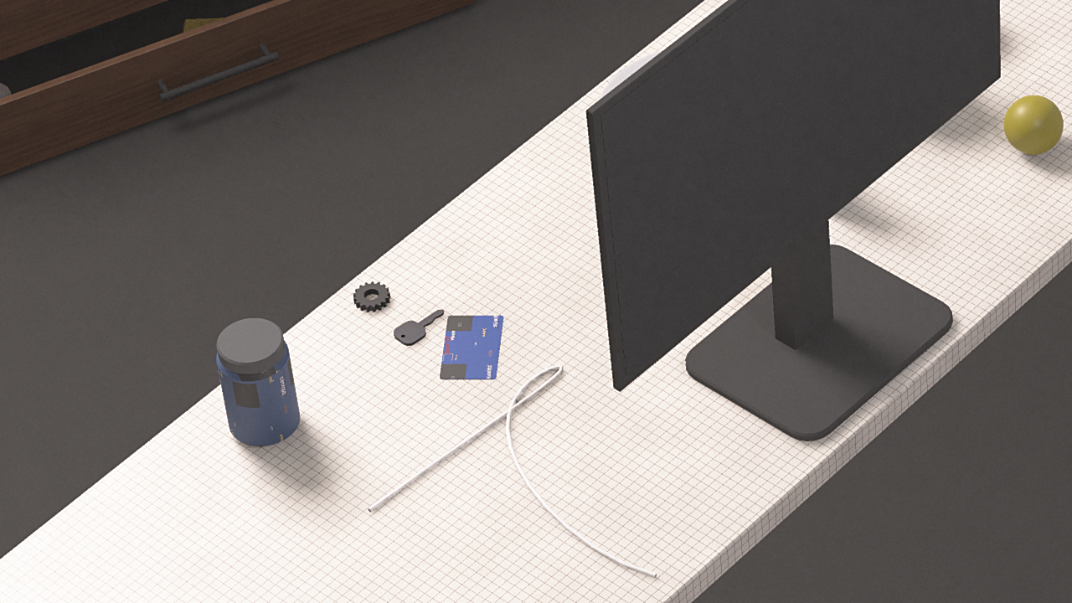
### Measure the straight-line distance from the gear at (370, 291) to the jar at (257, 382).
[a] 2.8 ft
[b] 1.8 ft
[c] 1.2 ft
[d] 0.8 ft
d

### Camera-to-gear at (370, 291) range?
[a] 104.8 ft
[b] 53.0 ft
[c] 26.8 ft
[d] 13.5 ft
d

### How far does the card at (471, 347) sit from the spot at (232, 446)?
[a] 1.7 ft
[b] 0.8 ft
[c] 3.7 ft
b

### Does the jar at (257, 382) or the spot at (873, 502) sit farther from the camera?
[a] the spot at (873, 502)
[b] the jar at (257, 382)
a

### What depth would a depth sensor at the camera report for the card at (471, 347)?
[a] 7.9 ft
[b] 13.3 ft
b

